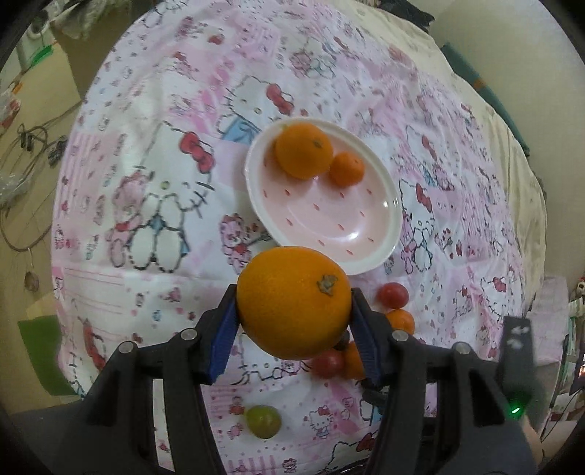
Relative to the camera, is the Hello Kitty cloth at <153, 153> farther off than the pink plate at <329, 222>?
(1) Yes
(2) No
(2) No
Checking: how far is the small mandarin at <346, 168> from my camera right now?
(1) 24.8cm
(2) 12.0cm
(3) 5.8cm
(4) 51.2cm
(1) 24.8cm
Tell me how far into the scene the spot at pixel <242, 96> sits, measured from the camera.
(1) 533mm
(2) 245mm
(2) 245mm
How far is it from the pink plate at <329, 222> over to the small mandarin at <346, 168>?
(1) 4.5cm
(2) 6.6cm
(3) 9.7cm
(2) 6.6cm
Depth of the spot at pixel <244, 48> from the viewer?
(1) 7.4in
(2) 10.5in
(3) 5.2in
(2) 10.5in
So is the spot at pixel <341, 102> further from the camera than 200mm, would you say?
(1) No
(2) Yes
(2) Yes
